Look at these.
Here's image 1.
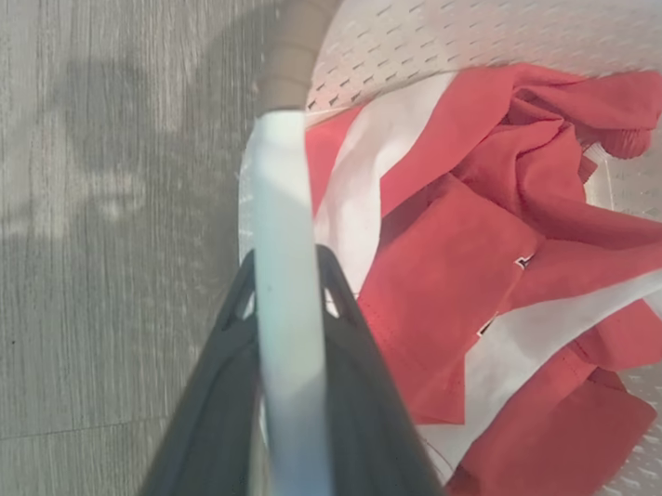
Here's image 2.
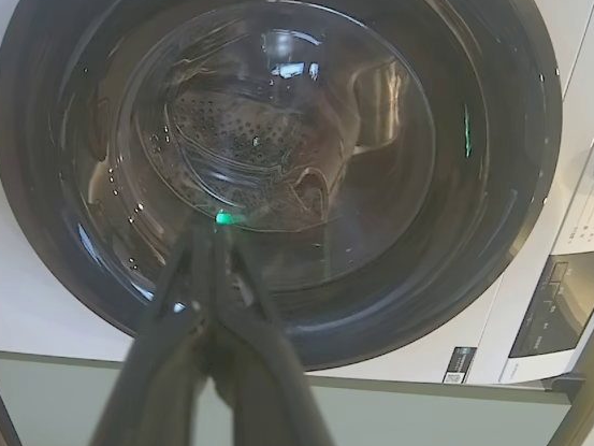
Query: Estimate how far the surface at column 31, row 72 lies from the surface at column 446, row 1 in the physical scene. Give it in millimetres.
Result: 317
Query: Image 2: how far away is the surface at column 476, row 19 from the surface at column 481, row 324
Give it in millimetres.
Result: 345
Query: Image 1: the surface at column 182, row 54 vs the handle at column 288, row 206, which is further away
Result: surface at column 182, row 54
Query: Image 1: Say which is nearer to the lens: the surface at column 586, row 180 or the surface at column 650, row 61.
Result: surface at column 650, row 61
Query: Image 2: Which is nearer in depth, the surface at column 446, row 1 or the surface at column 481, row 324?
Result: surface at column 446, row 1
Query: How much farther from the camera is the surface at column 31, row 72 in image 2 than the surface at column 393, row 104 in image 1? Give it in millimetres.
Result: 189
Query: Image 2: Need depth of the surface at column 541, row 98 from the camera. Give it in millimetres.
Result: 401
